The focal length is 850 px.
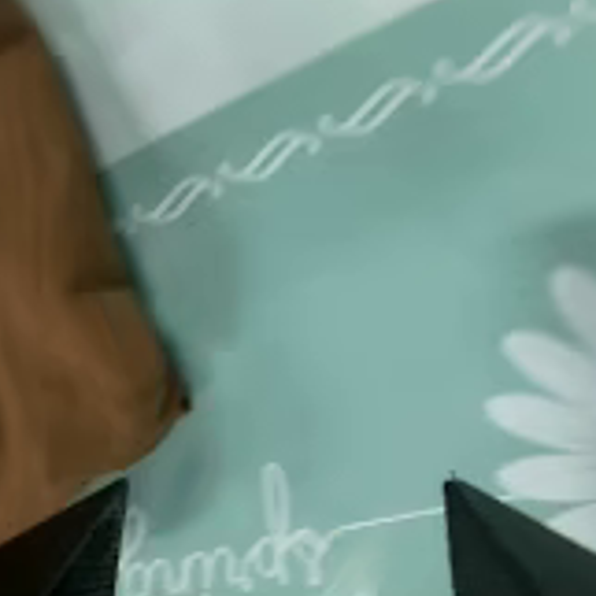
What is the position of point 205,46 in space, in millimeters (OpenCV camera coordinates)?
(-27, -74, 254)

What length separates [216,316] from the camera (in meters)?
0.278

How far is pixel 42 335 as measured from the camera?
28.5 centimetres

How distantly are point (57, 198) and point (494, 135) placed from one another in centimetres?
13.9

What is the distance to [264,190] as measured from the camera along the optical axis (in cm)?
25.8

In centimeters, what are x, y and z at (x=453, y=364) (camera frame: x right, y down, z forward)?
(4.5, 2.0, 24.8)

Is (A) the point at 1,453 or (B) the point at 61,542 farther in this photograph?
(A) the point at 1,453

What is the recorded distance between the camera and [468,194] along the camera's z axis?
0.233 metres

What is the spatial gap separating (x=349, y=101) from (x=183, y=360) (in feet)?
0.344

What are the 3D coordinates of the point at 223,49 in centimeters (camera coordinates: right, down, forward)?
(-2.2, -7.3, 25.2)

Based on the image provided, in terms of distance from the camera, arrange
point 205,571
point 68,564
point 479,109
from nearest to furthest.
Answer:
point 68,564 → point 479,109 → point 205,571

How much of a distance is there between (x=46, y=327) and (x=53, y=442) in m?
0.043

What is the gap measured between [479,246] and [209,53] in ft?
0.320

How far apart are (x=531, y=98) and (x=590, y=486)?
4.31 inches

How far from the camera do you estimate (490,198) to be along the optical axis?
230mm

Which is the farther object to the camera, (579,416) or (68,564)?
(579,416)

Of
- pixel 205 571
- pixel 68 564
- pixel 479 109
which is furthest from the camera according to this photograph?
pixel 205 571

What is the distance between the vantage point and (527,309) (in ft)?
0.769

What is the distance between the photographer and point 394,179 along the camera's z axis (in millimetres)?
240

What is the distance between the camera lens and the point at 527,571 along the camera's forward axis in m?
0.148

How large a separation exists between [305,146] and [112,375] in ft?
0.317

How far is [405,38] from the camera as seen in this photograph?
0.230 meters
